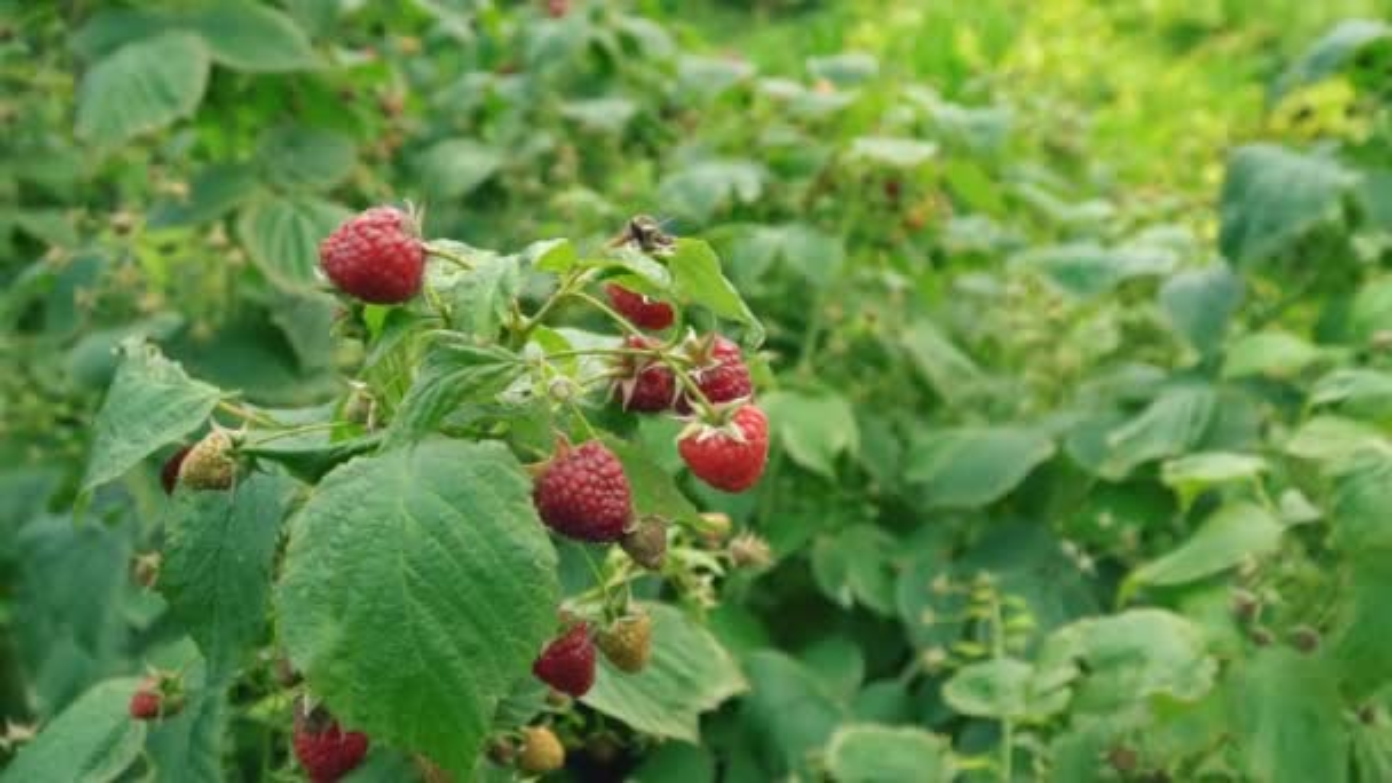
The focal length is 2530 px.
How far away does the green leaf at (223,566) sit from the point where this was shot?
Answer:
It's 549 mm away.
Distance from the red raspberry at (584,493) to the green leaf at (223,566)?
Answer:
Around 87 mm.
what depth is the red raspberry at (584,493) at
Answer:
Looks like 518 mm.
